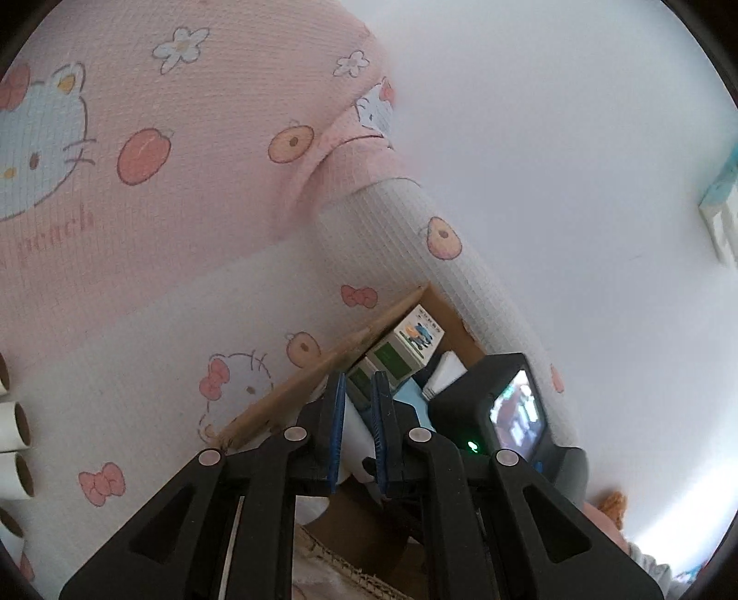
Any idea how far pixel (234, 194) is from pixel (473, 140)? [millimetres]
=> 375 mm
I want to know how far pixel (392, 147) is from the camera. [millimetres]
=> 405 mm
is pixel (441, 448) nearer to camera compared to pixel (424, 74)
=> Yes
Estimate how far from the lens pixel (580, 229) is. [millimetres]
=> 350 mm
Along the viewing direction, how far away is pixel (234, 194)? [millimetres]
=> 337 mm
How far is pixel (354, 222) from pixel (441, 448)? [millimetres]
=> 333 mm
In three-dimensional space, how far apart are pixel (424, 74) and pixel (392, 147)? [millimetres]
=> 163 mm
